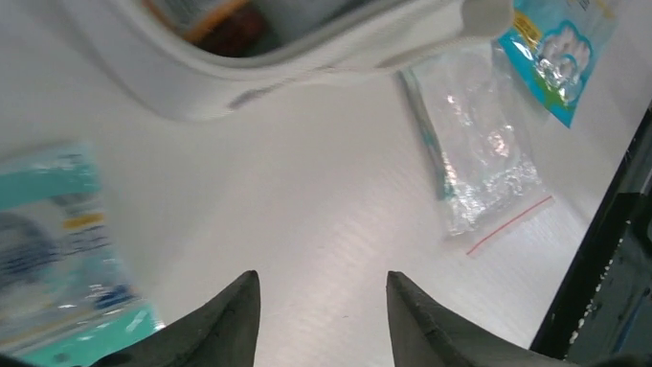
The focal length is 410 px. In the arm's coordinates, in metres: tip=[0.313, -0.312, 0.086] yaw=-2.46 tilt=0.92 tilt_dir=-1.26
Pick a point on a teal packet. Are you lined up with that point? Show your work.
Teal packet: at (15, 249)
Going straight down, the gripper lands at: (263, 260)
Offset right in the image: about -0.104 m
Offset up in the image: about 0.010 m
Image right, in the arm's axes = (cos(yaw), sin(yaw)) = (cos(-2.46), sin(-2.46)) = (-0.777, -0.630)
Image up, in the arm's axes = (-sin(yaw), cos(yaw)) = (0.630, -0.777)
Move = offset right * image right + offset up * image up = -0.104 * (-0.777, -0.630) + 0.010 * (0.630, -0.777) = (0.087, 0.058) m
New position = tip + move = (0.313, -0.312) + (0.087, 0.058) = (0.400, -0.254) m
Distance to move = sqrt(0.087^2 + 0.058^2) = 0.105 m
Lined up (within 0.02 m)? 0.105 >= 0.02, so no
